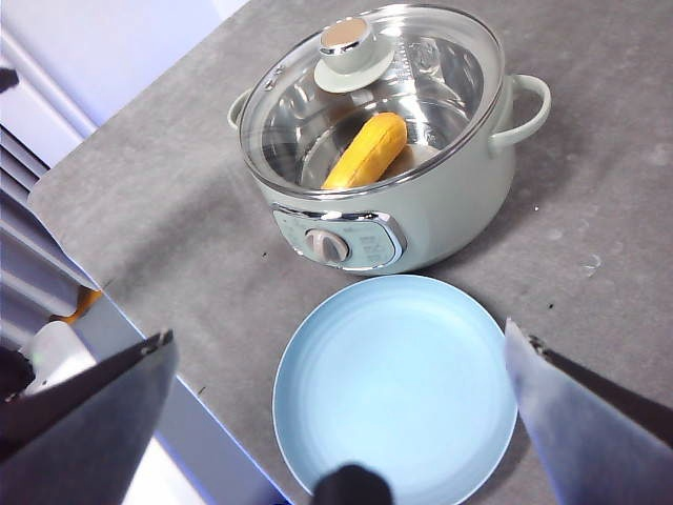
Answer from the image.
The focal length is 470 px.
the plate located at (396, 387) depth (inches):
15.5
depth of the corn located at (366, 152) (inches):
17.7
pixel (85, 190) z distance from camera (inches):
28.1
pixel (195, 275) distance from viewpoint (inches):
21.6
